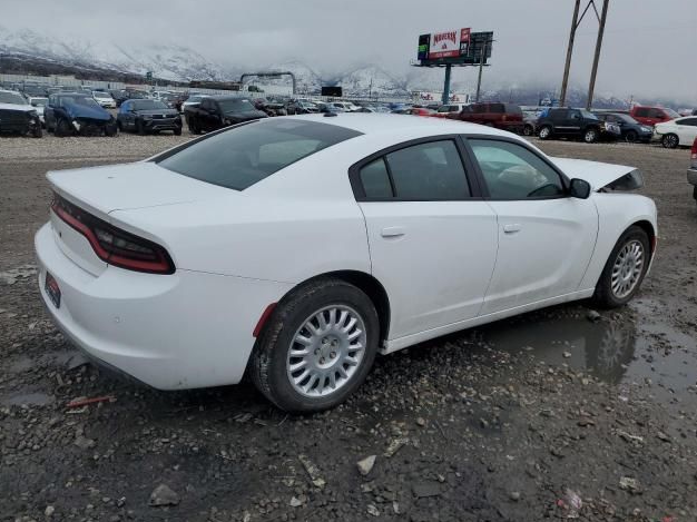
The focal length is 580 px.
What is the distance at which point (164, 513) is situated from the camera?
2.30 metres

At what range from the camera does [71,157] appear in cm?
1305

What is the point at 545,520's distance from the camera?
2.37m

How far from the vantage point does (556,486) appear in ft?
8.42

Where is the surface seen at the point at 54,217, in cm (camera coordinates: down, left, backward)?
(-23, 158, -308)

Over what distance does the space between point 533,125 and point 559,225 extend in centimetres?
2752

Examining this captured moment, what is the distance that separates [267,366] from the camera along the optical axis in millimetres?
2732

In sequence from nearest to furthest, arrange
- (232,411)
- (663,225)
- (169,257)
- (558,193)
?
(169,257)
(232,411)
(558,193)
(663,225)

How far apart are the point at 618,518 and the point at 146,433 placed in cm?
215

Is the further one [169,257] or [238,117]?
[238,117]

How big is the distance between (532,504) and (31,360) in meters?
2.87

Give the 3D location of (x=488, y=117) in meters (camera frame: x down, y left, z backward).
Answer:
(-7.40, -7.20, -29.65)

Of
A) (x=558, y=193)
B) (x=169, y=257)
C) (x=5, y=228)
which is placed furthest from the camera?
(x=5, y=228)

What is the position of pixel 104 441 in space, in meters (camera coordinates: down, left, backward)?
(0.85, 1.15, -2.72)

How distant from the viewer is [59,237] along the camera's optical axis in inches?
118

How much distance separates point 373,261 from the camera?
2.92 m

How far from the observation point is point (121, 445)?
2696 millimetres

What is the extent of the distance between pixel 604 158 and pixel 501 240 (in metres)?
16.2

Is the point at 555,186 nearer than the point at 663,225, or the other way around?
the point at 555,186

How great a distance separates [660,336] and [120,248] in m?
3.84

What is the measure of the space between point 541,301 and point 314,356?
1.88 metres

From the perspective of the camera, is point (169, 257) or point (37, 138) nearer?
point (169, 257)

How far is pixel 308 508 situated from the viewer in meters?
2.37
